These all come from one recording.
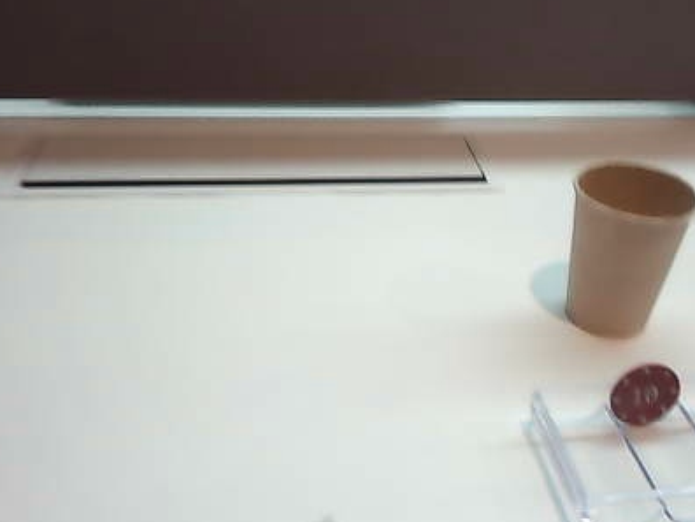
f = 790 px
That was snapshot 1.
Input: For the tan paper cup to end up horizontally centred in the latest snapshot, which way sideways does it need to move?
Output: left
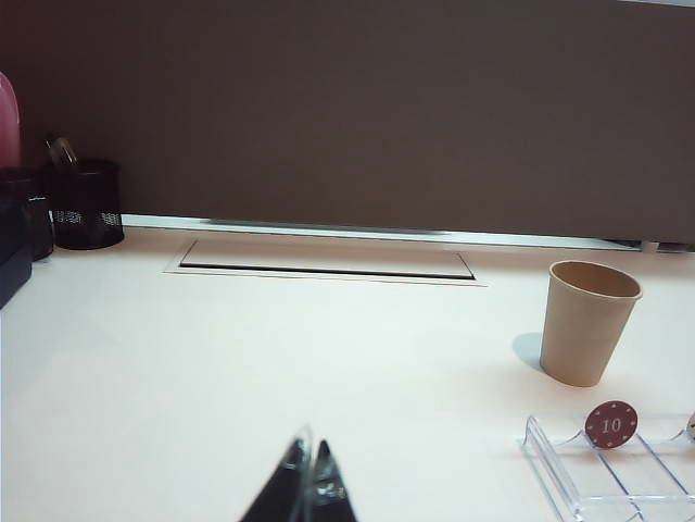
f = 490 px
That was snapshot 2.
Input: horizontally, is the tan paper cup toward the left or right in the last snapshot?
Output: right
